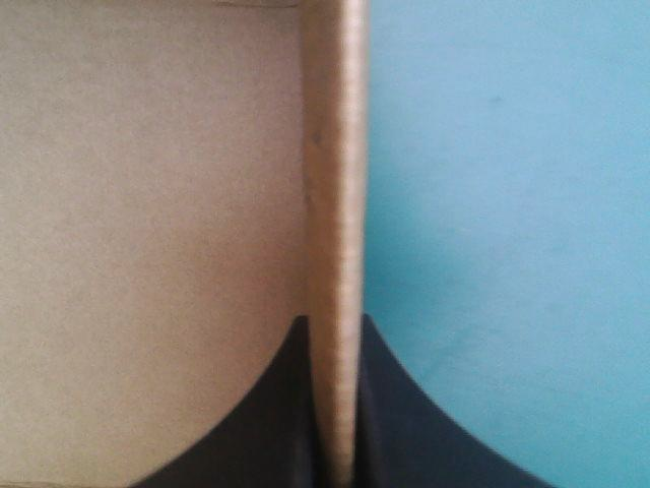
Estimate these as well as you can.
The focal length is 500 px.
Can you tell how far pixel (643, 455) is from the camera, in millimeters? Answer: Approximately 197 mm.
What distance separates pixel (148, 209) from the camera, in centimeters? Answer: Approximately 18.0 cm.
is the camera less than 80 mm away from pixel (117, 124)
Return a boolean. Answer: False
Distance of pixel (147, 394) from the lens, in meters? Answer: Approximately 0.193 m.
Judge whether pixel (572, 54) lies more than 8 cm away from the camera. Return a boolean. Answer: True
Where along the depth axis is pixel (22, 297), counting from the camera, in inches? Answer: Approximately 7.4 in.
